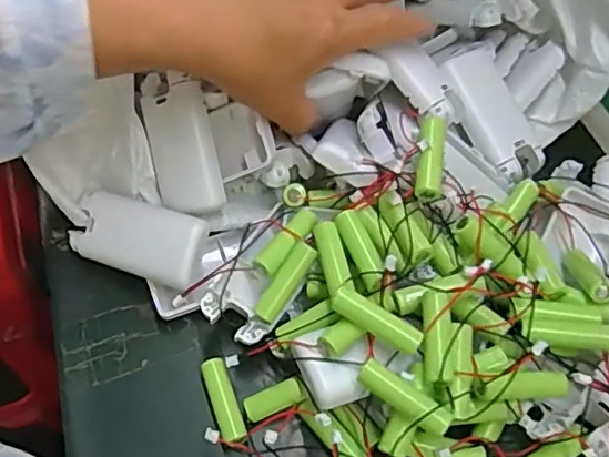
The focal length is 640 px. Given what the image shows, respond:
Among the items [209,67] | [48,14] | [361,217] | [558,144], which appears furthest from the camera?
[558,144]

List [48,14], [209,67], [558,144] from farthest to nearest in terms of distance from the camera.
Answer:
[558,144], [209,67], [48,14]

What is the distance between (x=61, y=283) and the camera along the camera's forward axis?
410mm

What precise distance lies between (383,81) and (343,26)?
0.05m

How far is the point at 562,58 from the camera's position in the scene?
1.532 ft

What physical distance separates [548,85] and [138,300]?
0.32m

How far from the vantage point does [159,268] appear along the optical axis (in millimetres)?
388

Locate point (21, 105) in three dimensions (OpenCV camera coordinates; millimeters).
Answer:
(-142, -62, 319)

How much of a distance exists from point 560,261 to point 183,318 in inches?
9.47

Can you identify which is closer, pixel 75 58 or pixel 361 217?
pixel 75 58

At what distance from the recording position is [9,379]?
0.83 metres

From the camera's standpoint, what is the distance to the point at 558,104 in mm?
467

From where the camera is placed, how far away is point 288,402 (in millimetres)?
357

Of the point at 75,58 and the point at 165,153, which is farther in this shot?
the point at 165,153

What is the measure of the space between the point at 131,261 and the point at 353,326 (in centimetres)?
14.7

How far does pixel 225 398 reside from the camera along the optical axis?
0.36 meters

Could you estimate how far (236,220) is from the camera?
418mm

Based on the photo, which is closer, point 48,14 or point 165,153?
point 48,14

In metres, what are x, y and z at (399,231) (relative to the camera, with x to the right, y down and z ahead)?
(0.053, 0.002, 0.364)

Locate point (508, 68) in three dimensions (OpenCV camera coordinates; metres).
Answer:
(0.150, -0.118, 0.480)

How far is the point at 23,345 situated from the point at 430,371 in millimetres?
626

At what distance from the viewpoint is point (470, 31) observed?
19.42 inches

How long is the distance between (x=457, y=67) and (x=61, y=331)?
0.31 m
